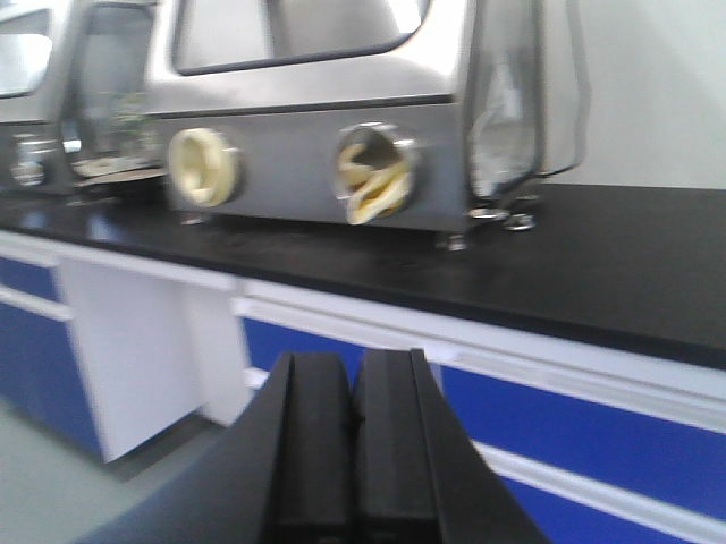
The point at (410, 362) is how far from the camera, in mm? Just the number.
115

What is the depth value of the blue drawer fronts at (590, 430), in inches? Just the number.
25.2

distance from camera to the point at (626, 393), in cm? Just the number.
59.5

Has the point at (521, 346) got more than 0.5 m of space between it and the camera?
Yep

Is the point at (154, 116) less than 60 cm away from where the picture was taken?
Nope

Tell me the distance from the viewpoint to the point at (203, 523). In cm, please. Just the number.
6.7

